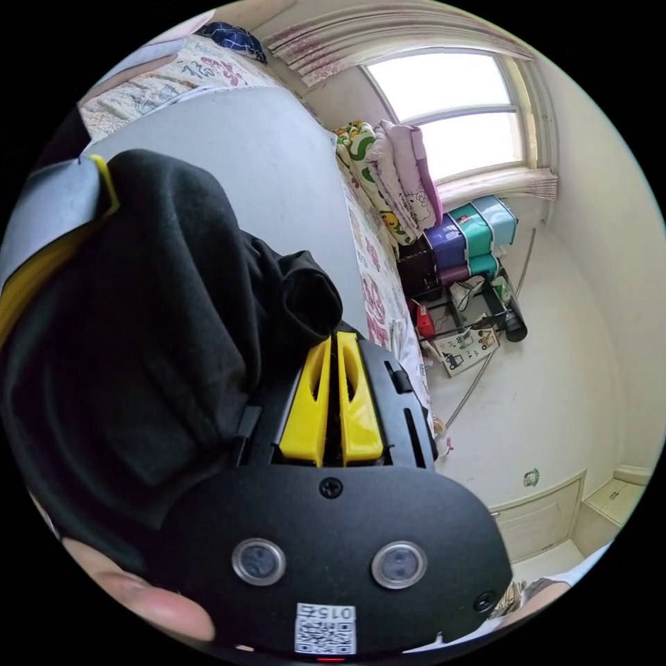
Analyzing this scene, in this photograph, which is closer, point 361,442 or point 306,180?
point 361,442

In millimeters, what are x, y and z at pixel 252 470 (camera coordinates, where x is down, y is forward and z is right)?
(39, 47, -24)

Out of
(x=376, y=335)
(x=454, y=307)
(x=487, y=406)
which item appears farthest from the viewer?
(x=454, y=307)

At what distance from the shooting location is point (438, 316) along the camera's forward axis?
2.351 m

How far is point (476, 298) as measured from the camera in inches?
80.65

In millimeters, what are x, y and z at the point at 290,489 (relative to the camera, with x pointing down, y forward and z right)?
(41, 43, -12)

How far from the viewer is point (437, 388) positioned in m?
2.172

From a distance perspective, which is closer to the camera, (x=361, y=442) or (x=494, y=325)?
(x=361, y=442)

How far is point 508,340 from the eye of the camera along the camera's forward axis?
1860mm

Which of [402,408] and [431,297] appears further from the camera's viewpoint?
[431,297]

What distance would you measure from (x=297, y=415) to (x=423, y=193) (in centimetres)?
163.3

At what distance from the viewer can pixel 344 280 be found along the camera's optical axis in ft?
1.278

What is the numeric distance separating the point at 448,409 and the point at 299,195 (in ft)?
8.107

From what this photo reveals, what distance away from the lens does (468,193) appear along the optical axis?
150.6cm

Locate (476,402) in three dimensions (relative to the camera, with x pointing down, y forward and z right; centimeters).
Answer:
(75.8, 186.0, 165.8)

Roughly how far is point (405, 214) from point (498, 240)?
4.334ft

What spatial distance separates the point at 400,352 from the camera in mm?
633

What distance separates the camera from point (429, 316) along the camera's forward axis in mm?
2160

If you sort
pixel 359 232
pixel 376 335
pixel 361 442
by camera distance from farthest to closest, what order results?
pixel 359 232, pixel 376 335, pixel 361 442

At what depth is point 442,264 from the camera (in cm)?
191.4

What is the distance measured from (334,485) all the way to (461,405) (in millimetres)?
2525

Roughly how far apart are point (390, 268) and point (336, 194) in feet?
2.215
